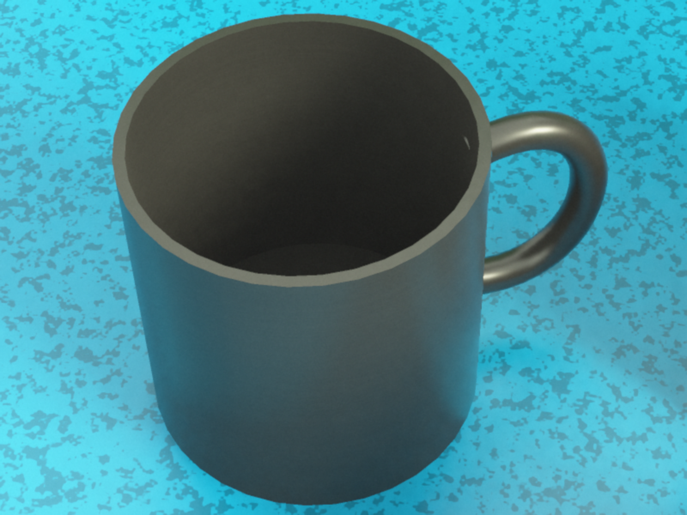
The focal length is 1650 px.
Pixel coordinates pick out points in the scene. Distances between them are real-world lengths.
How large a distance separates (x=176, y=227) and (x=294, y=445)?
2.87 inches

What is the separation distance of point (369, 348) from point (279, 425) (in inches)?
1.41

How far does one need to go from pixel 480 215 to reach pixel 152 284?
0.258ft

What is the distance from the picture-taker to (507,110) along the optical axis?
0.522 meters

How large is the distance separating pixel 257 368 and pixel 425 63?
3.46 inches

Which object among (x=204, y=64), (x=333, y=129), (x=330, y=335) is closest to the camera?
(x=330, y=335)

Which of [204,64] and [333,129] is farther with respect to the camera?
[333,129]

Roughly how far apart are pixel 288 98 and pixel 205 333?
82mm

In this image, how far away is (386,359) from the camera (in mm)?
388

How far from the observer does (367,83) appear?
0.429 m

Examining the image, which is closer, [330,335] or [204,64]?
[330,335]

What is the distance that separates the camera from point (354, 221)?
0.473m

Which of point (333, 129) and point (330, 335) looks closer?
point (330, 335)

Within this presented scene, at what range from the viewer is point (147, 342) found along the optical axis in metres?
0.426

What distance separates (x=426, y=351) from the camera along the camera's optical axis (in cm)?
39.6

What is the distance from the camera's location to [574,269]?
0.479m

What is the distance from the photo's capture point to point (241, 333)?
0.377m

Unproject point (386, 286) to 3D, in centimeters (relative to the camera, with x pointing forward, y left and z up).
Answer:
(36.8, -1.0, -0.6)

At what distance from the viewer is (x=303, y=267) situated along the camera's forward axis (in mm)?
477

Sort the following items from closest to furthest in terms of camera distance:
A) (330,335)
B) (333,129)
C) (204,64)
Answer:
(330,335)
(204,64)
(333,129)

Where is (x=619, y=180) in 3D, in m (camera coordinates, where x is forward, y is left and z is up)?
(0.501, -0.084, 0.023)

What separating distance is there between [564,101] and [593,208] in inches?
3.79

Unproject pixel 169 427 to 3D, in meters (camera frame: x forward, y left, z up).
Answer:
(0.442, 0.047, -0.046)
